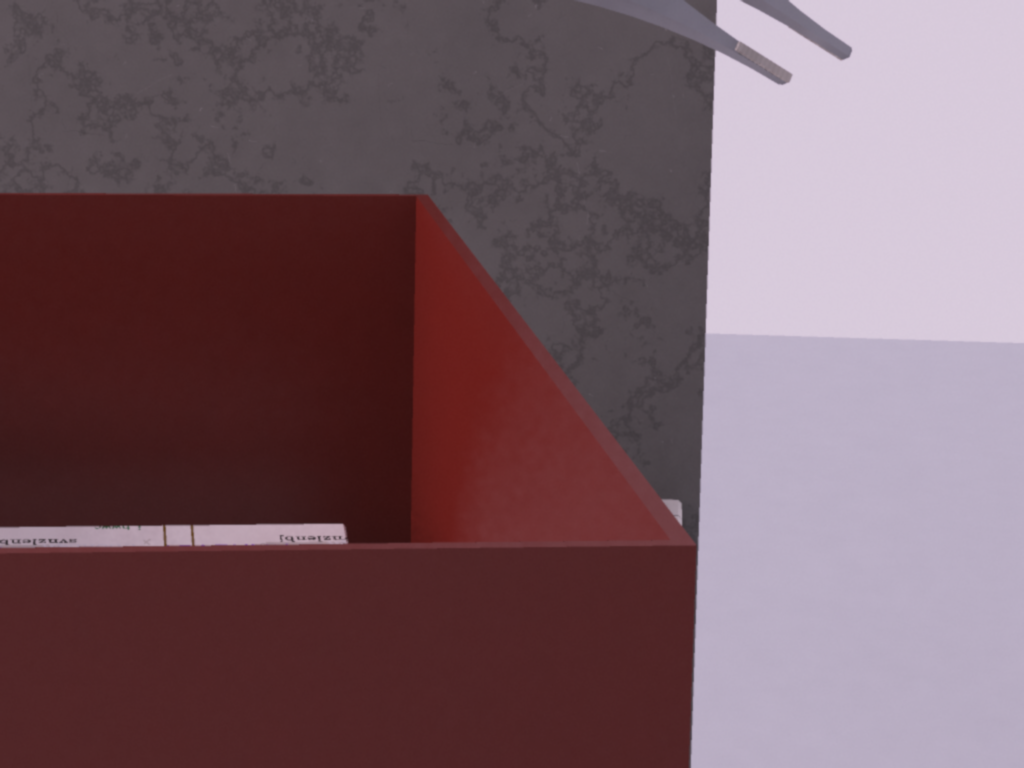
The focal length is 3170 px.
Compared with the point at column 259, row 376, is the point at column 473, row 144 farther from the camera? (yes/no)

Yes.

If you stretched a string from the point at column 473, row 144 straight to the point at column 191, row 568, how long would it be? I need it in meters. Reply in plain English.

Roughly 1.0m in a straight line.

From this vantage point, how far off is the point at column 6, row 537? I need it in meters. Reply in plain English.

Close to 1.3m.

Which of the point at column 191, row 568 and the point at column 162, row 400 is at the greater distance from the camera? Reply in plain English.

The point at column 162, row 400 is further.

Does the camera see the point at column 194, row 533 at a greater distance than the point at column 23, row 182? (yes/no)

No.

